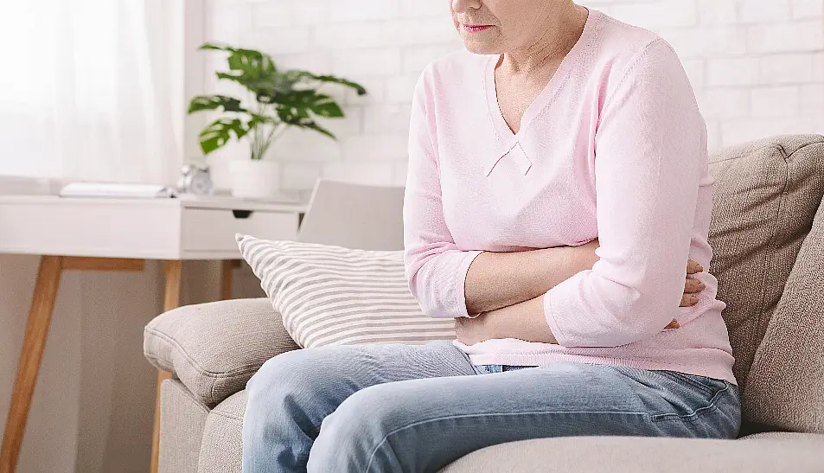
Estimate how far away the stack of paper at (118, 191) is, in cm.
230.7
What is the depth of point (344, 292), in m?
1.648
